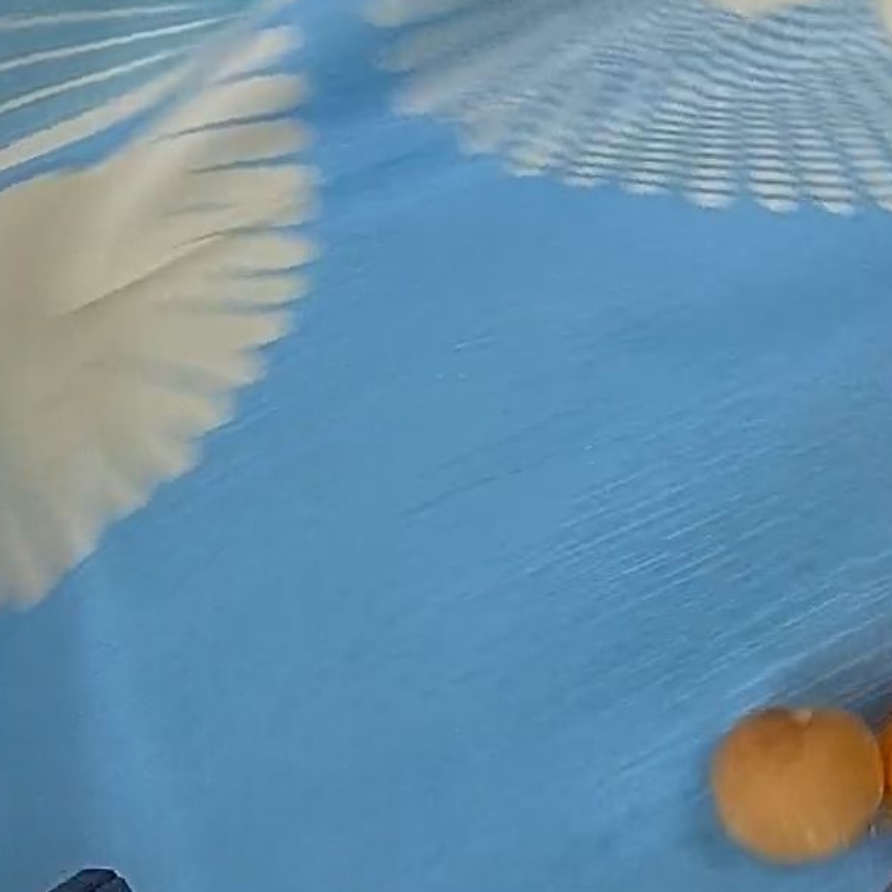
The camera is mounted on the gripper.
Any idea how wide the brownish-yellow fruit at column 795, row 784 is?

~2.7 centimetres.

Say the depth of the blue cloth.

~24.6 centimetres.

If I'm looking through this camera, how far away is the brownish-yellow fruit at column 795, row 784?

~16.9 centimetres.

